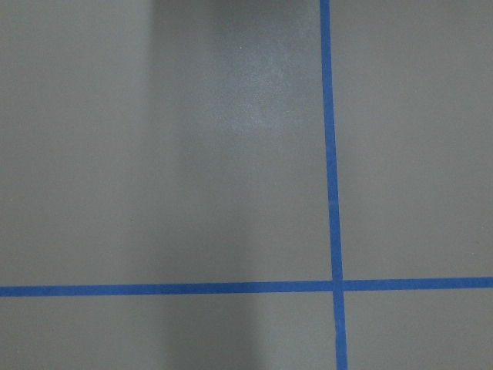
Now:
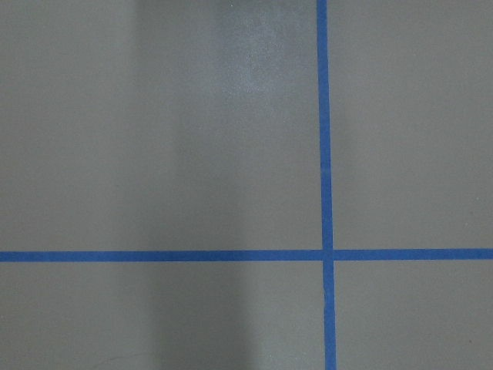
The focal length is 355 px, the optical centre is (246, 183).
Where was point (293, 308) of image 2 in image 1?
[305, 340]
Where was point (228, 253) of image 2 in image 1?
[240, 285]
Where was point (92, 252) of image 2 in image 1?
[107, 285]
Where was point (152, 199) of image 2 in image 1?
[165, 232]
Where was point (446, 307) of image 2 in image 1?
[456, 337]
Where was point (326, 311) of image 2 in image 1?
[337, 343]
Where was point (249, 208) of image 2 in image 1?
[260, 240]
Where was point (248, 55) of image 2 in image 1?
[256, 94]
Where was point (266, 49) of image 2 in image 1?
[274, 88]
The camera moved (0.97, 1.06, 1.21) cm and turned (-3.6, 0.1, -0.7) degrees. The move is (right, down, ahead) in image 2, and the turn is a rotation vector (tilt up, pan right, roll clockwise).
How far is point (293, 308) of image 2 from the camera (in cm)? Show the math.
In image 1: (305, 340)
Lens distortion: small
Corrected for the turn = (305, 340) rotated by (3.6, -0.1, 0.7) degrees = (301, 315)
Disparity in x = 301 − 293 = 8 px, too small to triangulate
Depth by eye ≈ 33.2 cm
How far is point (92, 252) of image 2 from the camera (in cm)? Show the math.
In image 1: (107, 285)
Lens distortion: small
Corrected for the turn = (107, 285) rotated by (3.6, -0.1, 0.7) degrees = (107, 260)
Disparity in x = 107 − 92 = 15 px
Pixels from centre = 107 − 246 = -139 px
Depth = (focal length × move right − pixels from centre × move ahead) / disparity = (355 × 0.97 − (-139) × 1.21) / 15 = (344.35 − (-168.19)) / 15 = 512.54 / 15 = 34.2 cm
